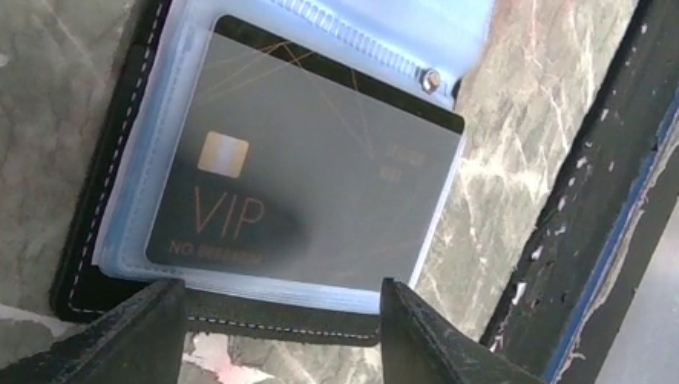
[INFO] the black VIP card @ (301, 190) observed depth (meters): 0.16
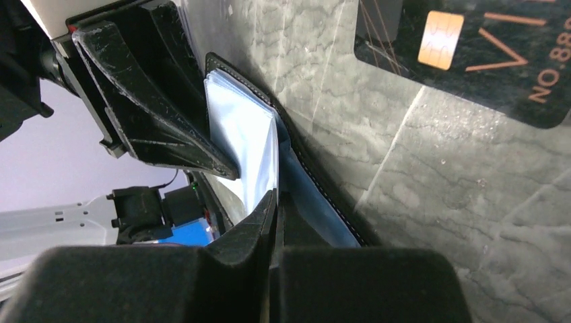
[INFO] the surface at (155, 171) observed depth (meters): 0.76
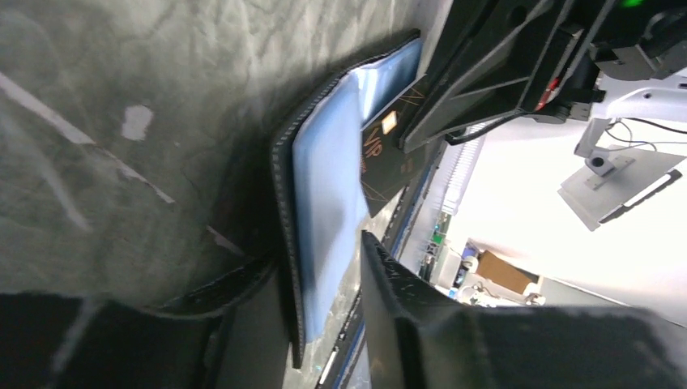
[INFO] the black credit card @ (387, 154) observed depth (meters): 0.19
